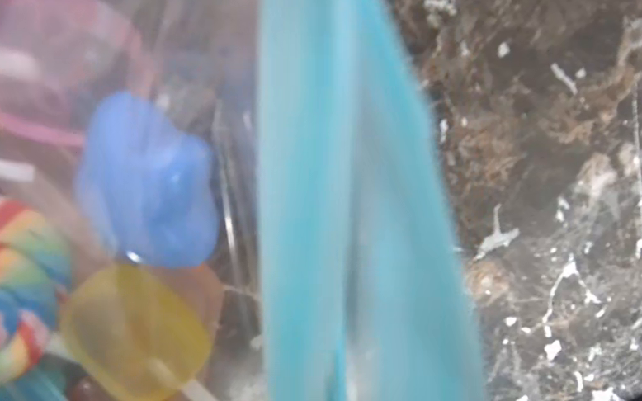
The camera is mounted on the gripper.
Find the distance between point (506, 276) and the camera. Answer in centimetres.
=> Approx. 14.5 centimeters
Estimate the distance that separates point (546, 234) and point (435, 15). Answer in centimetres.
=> Approx. 6.0 centimeters
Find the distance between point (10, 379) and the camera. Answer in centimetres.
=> Approx. 7.8 centimeters
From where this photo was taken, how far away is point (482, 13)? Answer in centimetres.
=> Approx. 14.0 centimeters
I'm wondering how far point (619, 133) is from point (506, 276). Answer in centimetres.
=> Approx. 5.0 centimeters
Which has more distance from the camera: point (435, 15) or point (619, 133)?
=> Point (619, 133)
